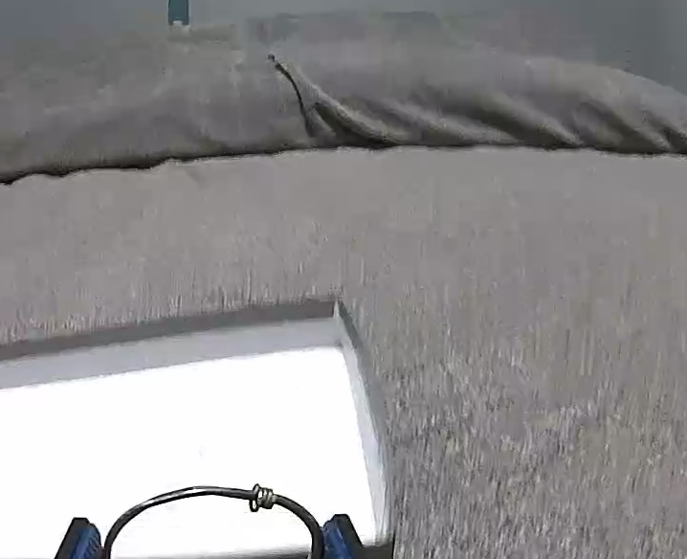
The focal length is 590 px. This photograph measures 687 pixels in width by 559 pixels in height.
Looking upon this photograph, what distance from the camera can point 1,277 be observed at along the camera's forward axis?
0.521 meters

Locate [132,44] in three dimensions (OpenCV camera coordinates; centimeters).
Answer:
(-45.3, -56.6, 124.1)

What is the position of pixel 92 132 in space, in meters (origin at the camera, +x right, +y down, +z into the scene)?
(-0.357, -0.230, 0.802)

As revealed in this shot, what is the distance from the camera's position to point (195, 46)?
1.179 metres

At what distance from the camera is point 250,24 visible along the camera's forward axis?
126.5 centimetres

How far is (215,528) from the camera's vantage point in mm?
244

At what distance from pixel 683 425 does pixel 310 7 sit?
2207 millimetres

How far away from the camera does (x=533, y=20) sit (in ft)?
7.225

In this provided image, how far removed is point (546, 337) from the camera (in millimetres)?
378

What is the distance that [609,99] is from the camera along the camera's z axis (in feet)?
2.524

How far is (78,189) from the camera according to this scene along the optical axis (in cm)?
73.2

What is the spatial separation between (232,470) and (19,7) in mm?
2429

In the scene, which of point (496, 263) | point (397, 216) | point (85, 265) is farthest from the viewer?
point (397, 216)

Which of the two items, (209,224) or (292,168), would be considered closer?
(209,224)

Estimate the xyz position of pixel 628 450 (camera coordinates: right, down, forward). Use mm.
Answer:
(156, 80, 279)

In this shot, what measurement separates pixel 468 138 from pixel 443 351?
0.487 meters

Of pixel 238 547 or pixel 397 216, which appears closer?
pixel 238 547

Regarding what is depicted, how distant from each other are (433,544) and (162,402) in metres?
0.183

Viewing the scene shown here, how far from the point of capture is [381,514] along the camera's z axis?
227mm

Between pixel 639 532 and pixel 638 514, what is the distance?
11 mm

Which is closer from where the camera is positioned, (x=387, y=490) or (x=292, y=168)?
(x=387, y=490)

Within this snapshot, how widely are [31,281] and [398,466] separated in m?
0.405

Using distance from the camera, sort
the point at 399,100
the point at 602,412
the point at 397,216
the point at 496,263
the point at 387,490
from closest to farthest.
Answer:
the point at 387,490 → the point at 602,412 → the point at 496,263 → the point at 397,216 → the point at 399,100
